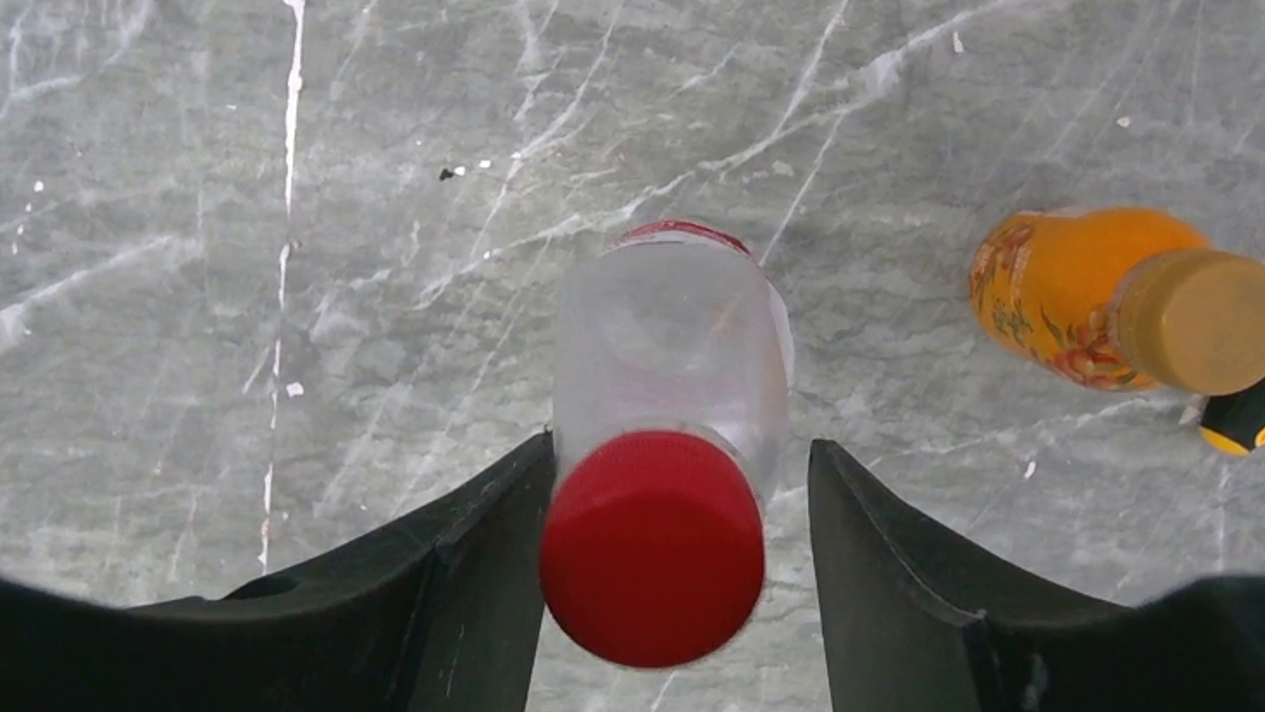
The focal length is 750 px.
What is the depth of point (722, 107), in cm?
30.2
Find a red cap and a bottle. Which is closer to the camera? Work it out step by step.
Red cap: pixel (654, 530), depth ≈ 9.8 cm
Bottle: pixel (1110, 297), depth ≈ 22.8 cm
Depths: 9.8 < 22.8
Answer: red cap
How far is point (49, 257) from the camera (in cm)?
31.1
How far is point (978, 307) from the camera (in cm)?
31.0
